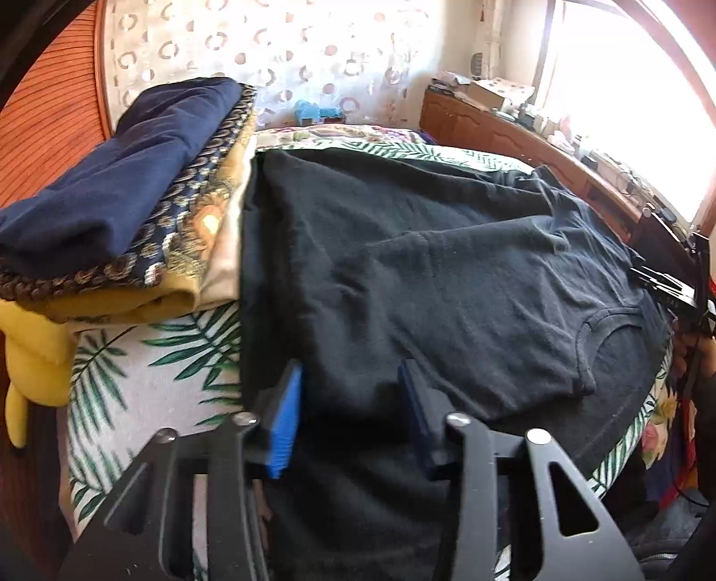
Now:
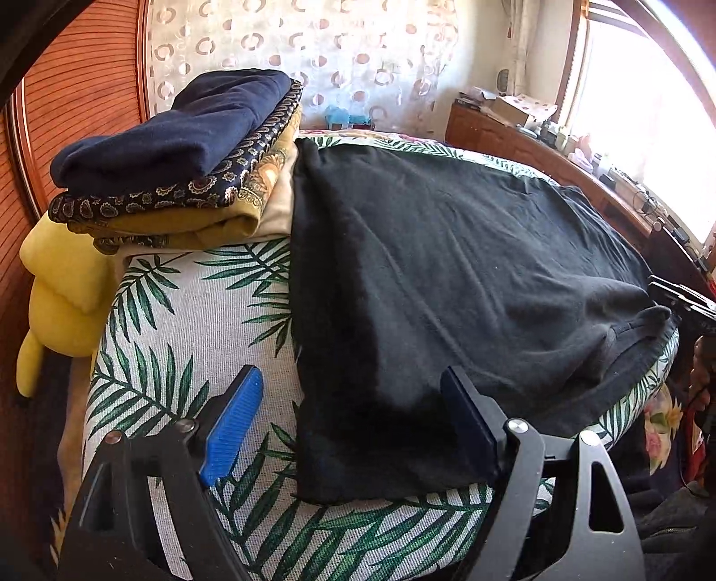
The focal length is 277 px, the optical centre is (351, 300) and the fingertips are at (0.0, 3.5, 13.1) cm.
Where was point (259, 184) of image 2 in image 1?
[194, 241]
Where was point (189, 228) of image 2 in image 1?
[124, 308]
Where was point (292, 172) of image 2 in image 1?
[242, 204]
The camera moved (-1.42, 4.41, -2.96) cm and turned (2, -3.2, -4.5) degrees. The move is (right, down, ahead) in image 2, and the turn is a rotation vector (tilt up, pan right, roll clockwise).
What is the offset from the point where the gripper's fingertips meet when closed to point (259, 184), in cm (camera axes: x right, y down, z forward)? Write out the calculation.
Same point in image 1: (194, 241)
Lens distortion: too large to triangulate
Depth by eye ~ 16.7 cm
Right of the camera ~ -6.2 cm
Down from the camera ~ -7.8 cm
From the fingertips = (right, down, depth) - fingertips = (-6.2, -7.8, 16.7) - (0.0, 3.5, 13.1) = (-6.2, -11.3, 3.6) cm
Between the fingers? no
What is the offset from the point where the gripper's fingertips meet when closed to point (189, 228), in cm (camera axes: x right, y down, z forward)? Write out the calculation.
Same point in image 1: (124, 308)
Lens distortion: too large to triangulate
Depth by eye ~ 14.6 cm
Right of the camera ~ -10.0 cm
Down from the camera ~ -4.5 cm
From the fingertips = (right, down, depth) - fingertips = (-10.0, -4.5, 14.6) - (0.0, 3.5, 13.1) = (-10.0, -8.0, 1.5) cm
Between the fingers? no
